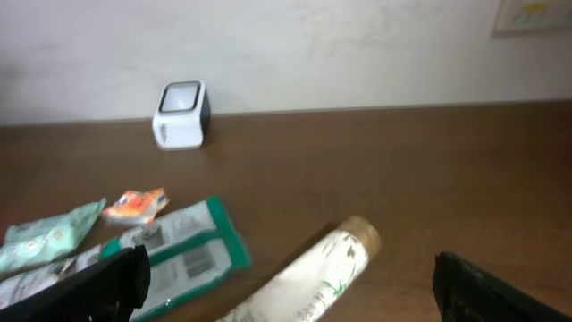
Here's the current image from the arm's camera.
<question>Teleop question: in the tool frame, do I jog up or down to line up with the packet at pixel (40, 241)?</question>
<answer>For pointing at the packet at pixel (40, 241), the required vertical shift in the gripper's own frame is down.</answer>
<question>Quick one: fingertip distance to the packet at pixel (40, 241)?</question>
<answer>approx 37.6 centimeters</answer>
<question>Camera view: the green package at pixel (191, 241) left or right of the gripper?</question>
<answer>It's left for the green package at pixel (191, 241).</answer>
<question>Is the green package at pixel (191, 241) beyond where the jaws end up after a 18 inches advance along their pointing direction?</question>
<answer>no</answer>
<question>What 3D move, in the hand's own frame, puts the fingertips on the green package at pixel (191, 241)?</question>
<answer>Shift 11.0 centimeters left, 15.8 centimeters down and 19.9 centimeters forward.</answer>
